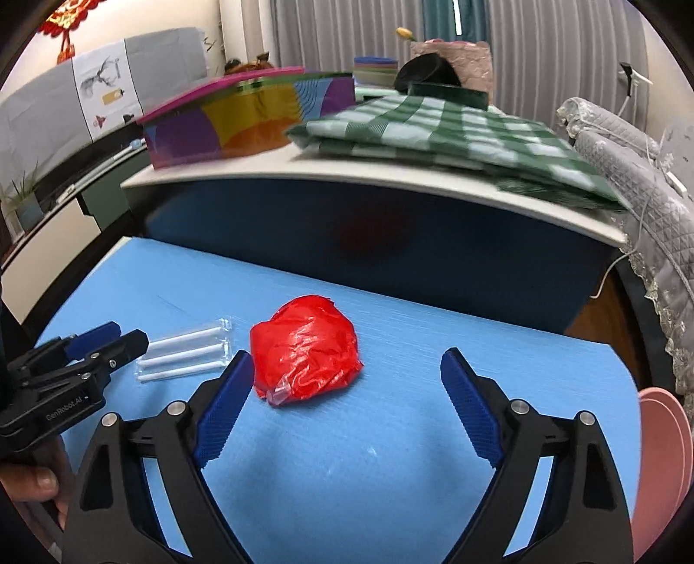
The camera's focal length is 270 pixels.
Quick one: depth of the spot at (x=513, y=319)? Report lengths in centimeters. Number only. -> 18.0
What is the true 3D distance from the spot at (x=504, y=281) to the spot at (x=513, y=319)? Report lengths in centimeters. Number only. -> 4.0
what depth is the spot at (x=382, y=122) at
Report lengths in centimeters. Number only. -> 19.5
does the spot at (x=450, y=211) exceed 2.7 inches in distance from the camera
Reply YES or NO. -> YES.
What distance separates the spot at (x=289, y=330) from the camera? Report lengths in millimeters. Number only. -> 163
